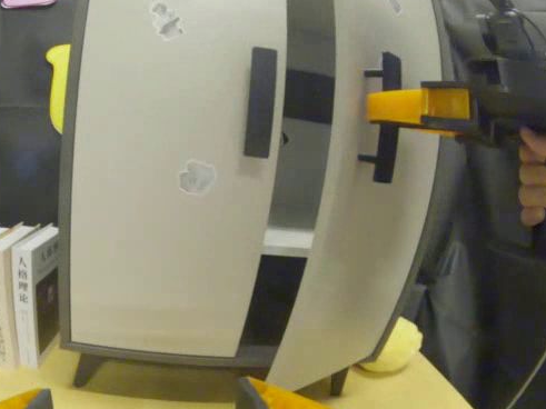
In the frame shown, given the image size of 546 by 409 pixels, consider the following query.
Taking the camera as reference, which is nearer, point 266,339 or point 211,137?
point 211,137

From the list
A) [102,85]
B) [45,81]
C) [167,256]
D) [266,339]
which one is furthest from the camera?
[45,81]

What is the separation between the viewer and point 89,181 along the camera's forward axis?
1.335 ft

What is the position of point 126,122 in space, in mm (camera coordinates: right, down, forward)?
(-176, -119, 404)

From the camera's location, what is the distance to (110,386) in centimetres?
51.8

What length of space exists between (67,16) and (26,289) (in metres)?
0.836

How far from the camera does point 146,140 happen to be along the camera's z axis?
0.416m

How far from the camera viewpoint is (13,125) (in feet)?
2.416

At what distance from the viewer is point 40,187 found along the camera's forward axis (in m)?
0.789

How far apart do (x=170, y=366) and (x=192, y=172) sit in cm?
46.8

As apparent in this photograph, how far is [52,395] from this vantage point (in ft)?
1.453

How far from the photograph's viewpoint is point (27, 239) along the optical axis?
0.499 metres

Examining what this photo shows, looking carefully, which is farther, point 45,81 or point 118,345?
point 45,81

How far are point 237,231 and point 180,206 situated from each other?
0.086 metres

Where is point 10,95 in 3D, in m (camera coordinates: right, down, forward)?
(-0.670, -0.358, 0.719)

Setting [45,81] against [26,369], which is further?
[45,81]

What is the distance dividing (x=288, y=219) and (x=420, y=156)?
12.03 inches

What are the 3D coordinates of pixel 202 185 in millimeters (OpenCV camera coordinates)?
(-89, -28, 448)

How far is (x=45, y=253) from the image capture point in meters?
0.516

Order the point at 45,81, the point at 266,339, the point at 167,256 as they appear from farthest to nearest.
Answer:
the point at 45,81 → the point at 266,339 → the point at 167,256

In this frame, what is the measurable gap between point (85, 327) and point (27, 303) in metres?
0.131

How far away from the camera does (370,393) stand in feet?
2.109

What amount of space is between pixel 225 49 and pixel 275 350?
1.796 ft
